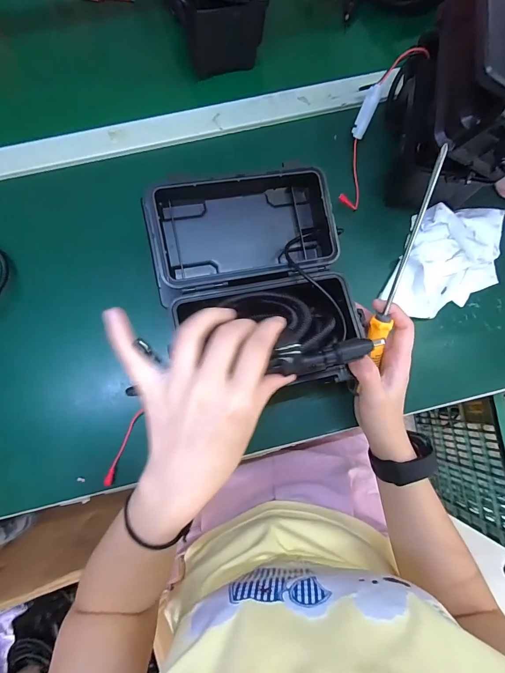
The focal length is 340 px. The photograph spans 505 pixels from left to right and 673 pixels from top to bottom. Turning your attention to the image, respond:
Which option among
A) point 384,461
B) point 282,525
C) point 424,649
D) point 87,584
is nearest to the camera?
point 424,649

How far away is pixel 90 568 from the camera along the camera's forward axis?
30.6cm

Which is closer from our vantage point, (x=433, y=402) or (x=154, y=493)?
(x=154, y=493)

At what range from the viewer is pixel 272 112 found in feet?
1.492

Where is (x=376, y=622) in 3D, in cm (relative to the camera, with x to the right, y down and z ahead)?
(8.1, 18.6, 22.3)

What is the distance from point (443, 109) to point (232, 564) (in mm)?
514

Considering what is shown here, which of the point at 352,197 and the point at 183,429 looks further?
the point at 352,197

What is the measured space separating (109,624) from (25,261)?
39.0 centimetres

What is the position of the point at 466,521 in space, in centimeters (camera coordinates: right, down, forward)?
(52.4, 45.2, 83.9)

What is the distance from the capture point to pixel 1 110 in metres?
0.748

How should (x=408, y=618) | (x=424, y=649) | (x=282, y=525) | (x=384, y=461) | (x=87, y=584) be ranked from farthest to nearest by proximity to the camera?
1. (x=282, y=525)
2. (x=384, y=461)
3. (x=87, y=584)
4. (x=408, y=618)
5. (x=424, y=649)

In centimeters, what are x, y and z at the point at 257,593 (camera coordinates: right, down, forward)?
(0.4, 19.1, 25.5)

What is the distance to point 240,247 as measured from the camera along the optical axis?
358 millimetres

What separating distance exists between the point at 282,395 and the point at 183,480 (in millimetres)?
197

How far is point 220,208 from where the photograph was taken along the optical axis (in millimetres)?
355

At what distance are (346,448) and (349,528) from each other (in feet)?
0.396

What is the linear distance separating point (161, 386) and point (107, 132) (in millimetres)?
383

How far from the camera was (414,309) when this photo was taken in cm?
41.1

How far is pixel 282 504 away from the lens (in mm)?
440

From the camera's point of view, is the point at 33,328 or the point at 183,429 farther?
the point at 33,328

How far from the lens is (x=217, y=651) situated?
0.212 m

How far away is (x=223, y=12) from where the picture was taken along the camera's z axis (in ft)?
1.284

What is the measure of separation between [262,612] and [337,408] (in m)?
0.209
